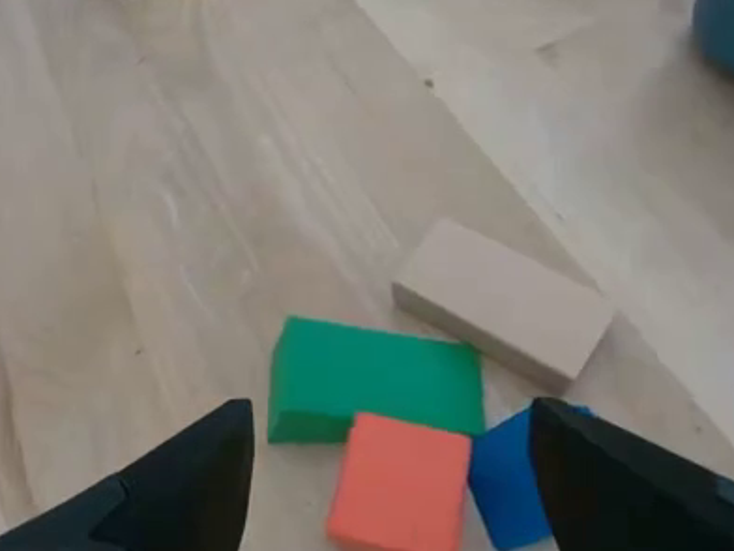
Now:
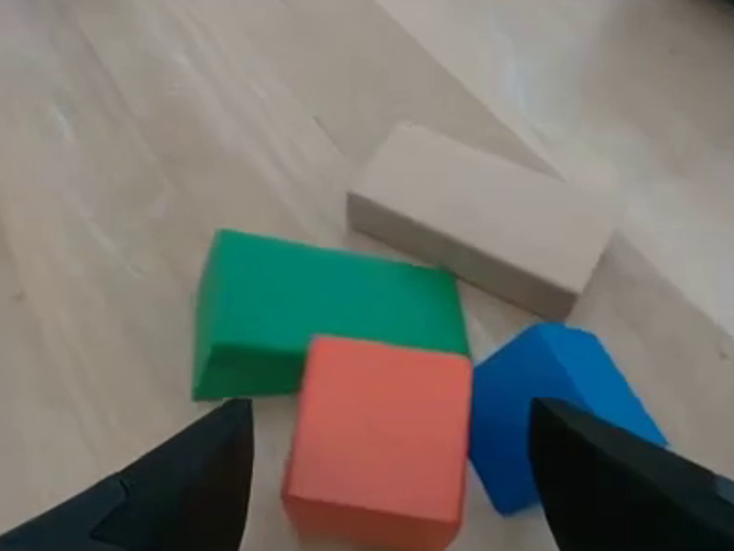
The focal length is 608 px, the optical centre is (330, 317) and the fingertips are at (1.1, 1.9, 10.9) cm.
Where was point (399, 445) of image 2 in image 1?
[412, 501]
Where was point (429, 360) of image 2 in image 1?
[440, 437]
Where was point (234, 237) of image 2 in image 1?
[300, 322]
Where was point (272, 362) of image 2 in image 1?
[326, 424]
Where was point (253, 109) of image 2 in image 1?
[324, 194]
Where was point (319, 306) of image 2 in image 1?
[364, 380]
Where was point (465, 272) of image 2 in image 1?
[486, 349]
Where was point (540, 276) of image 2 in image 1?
[542, 362]
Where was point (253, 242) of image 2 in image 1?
[315, 327]
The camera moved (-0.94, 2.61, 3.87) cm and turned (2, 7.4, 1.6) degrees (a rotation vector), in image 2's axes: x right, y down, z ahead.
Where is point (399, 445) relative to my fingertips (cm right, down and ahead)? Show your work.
In image 1: (412, 501)
Lens distortion: small
With the camera's turn undone = (412, 501) rotated by (-2, -7.4, -1.6) degrees = (339, 521)
Shift in y = 521 - 445 = 76 px
Pixels from centre = 521 - 317 = 204 px
Depth = (focal length · move down - pixels from centre · move ahead) / shift = (608 · 2.61 - 204 · 3.87) / 76 = (1586.88 - 789.48) / 76 = 797.4 / 76 = 10.5 cm
Right of the camera = (x - centre x) · depth / focal length = (399 - 330) · 10.5 / 608 = 1.2 cm
Down from the camera = (y - centre y) · depth / focal length = (445 - 317) · 10.5 / 608 = 2.2 cm
From the fingertips = (right, down, depth) - fingertips = (1.2, 2.2, 10.5) - (1.1, 1.9, 10.9) = (0.1, 0.3, -0.4) cm
Is that point where the fingertips would close? yes
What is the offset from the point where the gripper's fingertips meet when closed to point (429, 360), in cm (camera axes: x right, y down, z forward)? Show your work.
In image 1: (440, 437)
Lens distortion: small
With the camera's turn undone = (440, 437) rotated by (-2, -7.4, -1.6) degrees = (364, 455)
Shift in y = 455 - 360 = 95 px
Pixels from centre = 455 - 317 = 138 px
Depth = (focal length · move down - pixels from centre · move ahead) / shift = (608 · 2.61 - 138 · 3.87) / 95 = (1586.88 - 534.06) / 95 = 1052.82 / 95 = 11.1 cm
Right of the camera = (x - centre x) · depth / focal length = (429 - 330) · 11.1 / 608 = 1.8 cm
Down from the camera = (y - centre y) · depth / focal length = (360 - 317) · 11.1 / 608 = 0.8 cm
From the fingertips = (right, down, depth) - fingertips = (1.8, 0.8, 11.1) - (1.1, 1.9, 10.9) = (0.7, -1.1, 0.2) cm
Is that point where the fingertips would close? maybe
